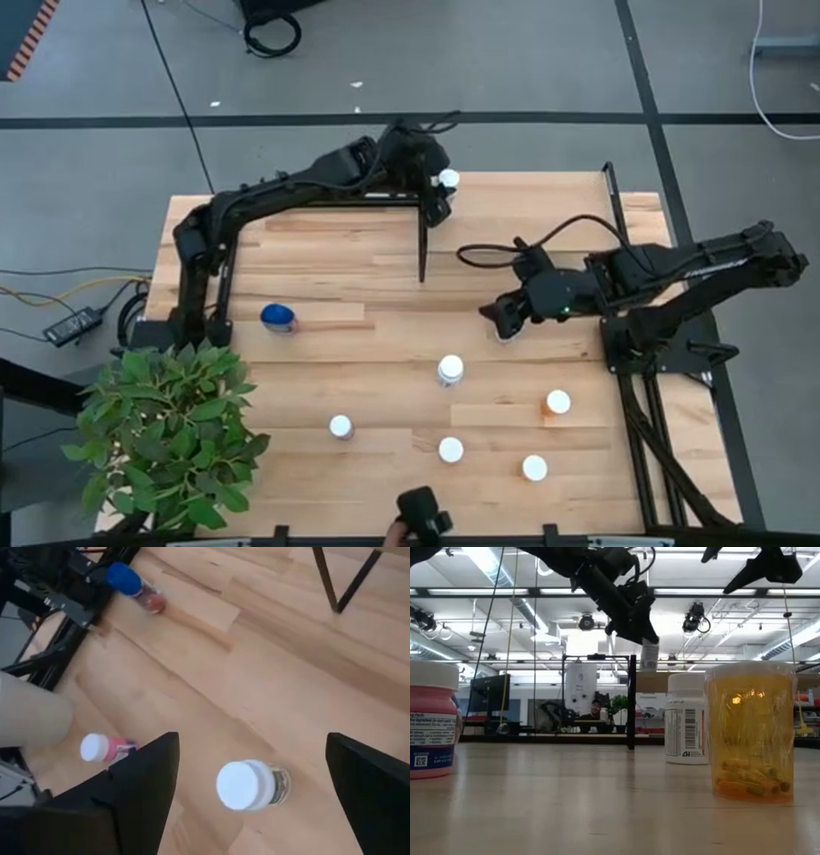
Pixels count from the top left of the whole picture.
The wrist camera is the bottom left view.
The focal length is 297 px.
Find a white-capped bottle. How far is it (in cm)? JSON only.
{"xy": [248, 784], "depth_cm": 26.7}
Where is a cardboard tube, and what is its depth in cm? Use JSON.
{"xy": [6, 713], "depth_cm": 44.9}
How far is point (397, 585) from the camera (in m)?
0.341
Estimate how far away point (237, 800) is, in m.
0.268
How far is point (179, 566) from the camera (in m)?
0.528
